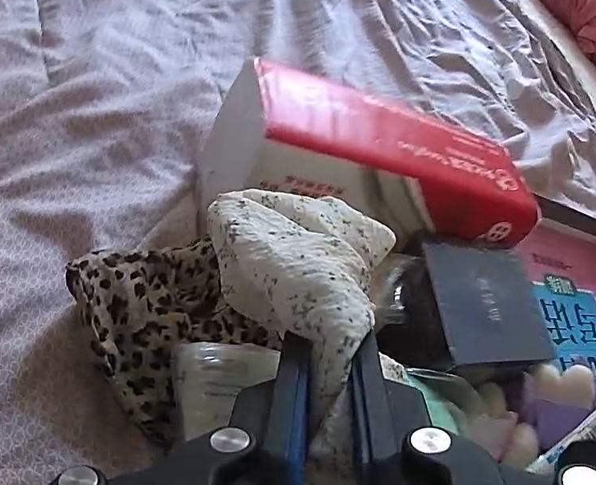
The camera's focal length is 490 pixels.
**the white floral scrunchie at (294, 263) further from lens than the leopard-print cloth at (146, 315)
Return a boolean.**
False

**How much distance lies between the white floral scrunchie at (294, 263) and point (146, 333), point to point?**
The distance from the white floral scrunchie at (294, 263) to point (146, 333) is 8.7 cm.

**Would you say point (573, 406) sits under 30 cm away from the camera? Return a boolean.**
True

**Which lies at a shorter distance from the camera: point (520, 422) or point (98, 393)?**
From the camera's viewpoint, the closer of point (520, 422) and point (98, 393) is point (98, 393).

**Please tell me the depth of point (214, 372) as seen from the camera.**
In this image, the depth of point (214, 372) is roughly 17.0 cm.

